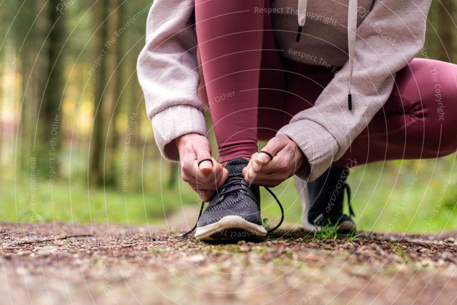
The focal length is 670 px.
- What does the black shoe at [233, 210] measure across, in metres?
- about 0.102 metres
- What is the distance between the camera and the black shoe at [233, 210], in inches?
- about 37.9 inches
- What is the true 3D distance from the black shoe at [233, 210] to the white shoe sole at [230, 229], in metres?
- about 0.030 metres
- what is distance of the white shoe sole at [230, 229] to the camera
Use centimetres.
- about 94.9 centimetres
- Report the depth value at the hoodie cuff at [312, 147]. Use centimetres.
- about 98.8 centimetres
